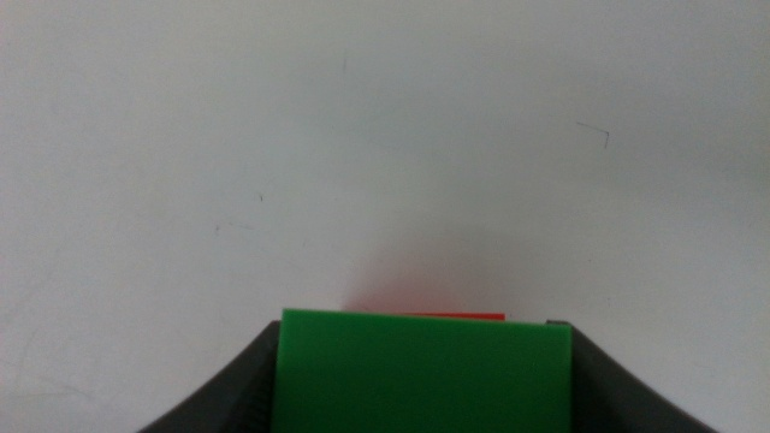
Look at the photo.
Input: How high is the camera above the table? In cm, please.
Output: 20.3
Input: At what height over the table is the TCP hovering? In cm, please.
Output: 8.1
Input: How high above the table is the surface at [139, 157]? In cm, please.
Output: 0.0
